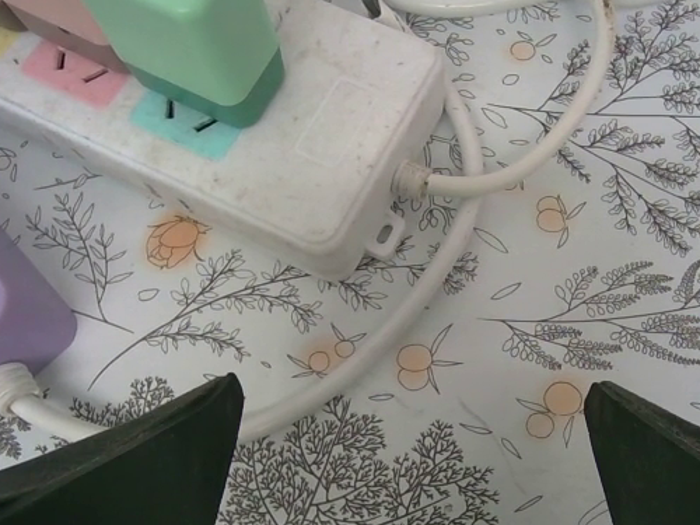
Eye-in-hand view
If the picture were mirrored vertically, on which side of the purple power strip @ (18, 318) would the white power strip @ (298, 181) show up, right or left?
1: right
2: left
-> 1: right
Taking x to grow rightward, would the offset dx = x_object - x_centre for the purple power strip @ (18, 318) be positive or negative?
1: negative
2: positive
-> 1: negative
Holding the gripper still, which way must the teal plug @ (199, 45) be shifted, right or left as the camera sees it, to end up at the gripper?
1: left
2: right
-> 2: right
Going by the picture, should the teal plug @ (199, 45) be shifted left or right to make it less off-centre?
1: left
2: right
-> 2: right
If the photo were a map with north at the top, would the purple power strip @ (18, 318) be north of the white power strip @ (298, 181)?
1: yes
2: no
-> 2: no
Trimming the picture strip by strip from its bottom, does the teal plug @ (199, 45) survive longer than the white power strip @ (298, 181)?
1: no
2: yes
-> 2: yes
